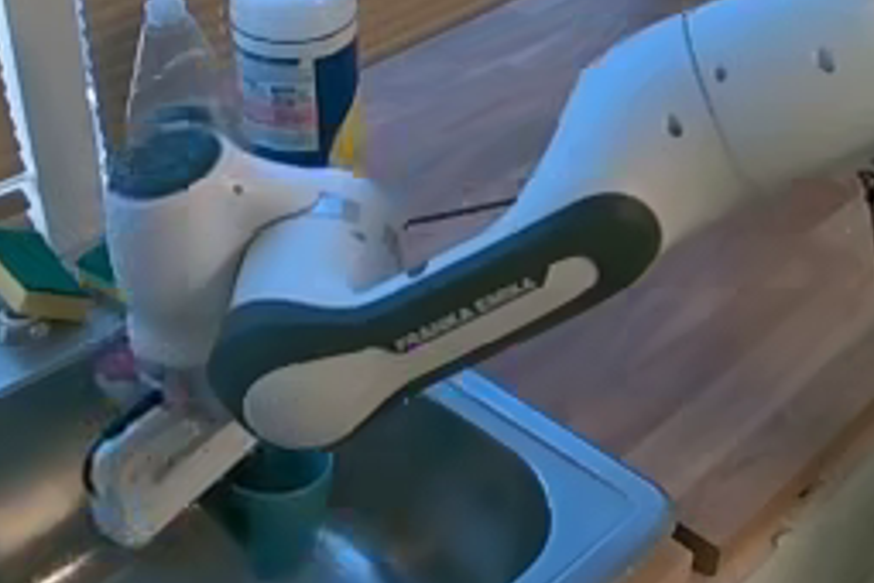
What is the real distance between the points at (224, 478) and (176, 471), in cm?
6.7
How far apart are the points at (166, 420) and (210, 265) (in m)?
0.129
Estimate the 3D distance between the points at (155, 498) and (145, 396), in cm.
7.4
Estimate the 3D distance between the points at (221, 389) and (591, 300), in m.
0.208
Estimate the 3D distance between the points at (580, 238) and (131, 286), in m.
0.281
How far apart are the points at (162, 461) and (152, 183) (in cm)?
20.8
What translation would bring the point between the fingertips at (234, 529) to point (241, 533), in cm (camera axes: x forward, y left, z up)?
-1.2, -0.7, 0.1
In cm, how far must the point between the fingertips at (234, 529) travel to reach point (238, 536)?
1.5
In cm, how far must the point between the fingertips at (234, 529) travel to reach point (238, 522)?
2.4
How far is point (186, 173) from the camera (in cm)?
79.1
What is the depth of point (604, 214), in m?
0.699
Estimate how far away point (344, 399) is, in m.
0.739
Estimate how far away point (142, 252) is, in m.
0.799
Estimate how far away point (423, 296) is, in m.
0.717
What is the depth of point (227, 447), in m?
0.935
